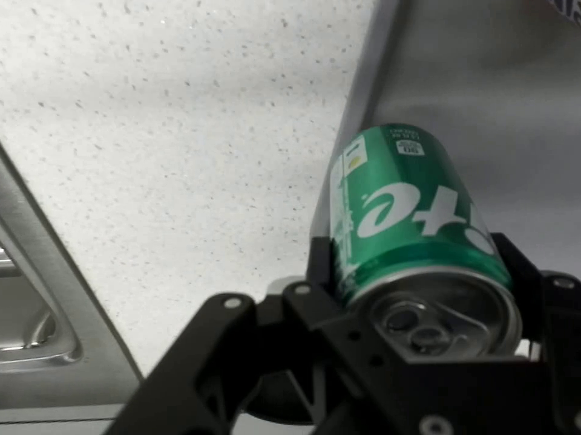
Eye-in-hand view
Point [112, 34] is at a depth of 24 cm.
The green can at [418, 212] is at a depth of 14 cm.
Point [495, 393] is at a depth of 8 cm.
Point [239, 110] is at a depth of 27 cm.
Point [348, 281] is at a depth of 13 cm.
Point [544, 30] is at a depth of 22 cm.
